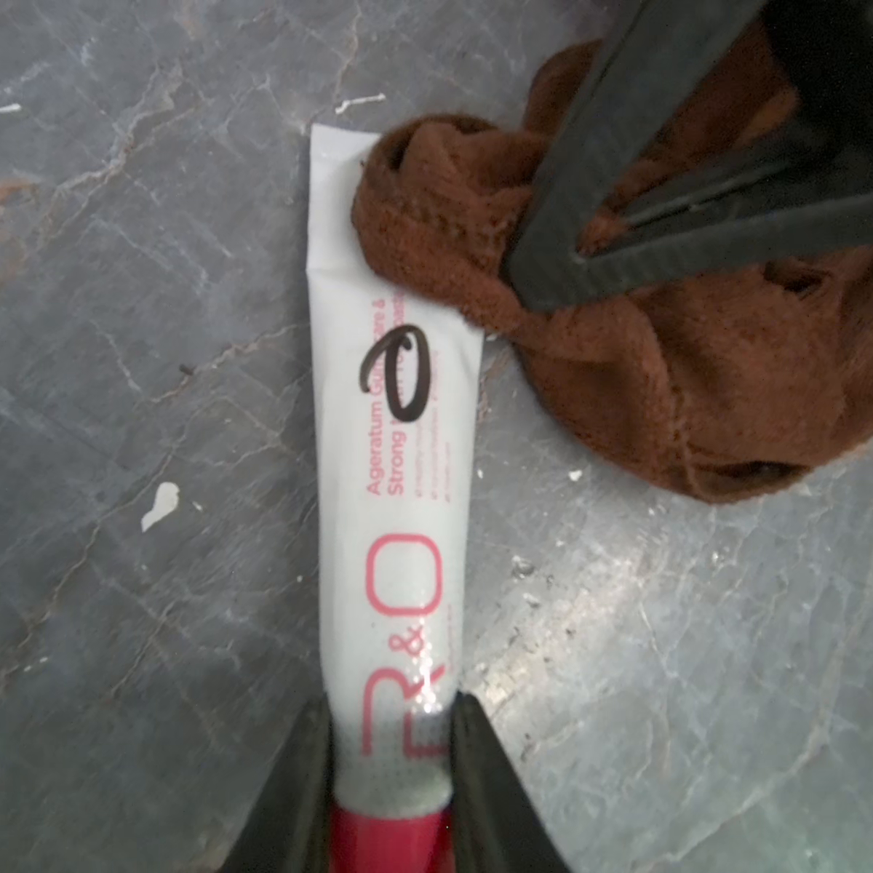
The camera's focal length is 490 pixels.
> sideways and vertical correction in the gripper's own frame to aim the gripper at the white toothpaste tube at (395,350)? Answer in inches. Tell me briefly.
Move 0.1 inches to the right and 2.2 inches up.
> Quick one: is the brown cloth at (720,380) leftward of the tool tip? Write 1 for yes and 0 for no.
0
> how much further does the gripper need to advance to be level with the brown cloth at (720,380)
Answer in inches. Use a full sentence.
Projected onto the approach axis, the distance from the fingertips to the brown cloth at (720,380) comes to 1.7 inches.
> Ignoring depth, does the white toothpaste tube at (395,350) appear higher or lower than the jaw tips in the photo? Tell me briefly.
The white toothpaste tube at (395,350) is higher in the photo.
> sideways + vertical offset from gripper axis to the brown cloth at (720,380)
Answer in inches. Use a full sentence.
The gripper should go 3.0 inches to the right and 1.9 inches up.
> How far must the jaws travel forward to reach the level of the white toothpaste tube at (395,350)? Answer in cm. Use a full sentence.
The white toothpaste tube at (395,350) lies ahead of the gripper tips, along the gripper axis, by 4.1 centimetres.
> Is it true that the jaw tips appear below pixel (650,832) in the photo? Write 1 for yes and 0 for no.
0.
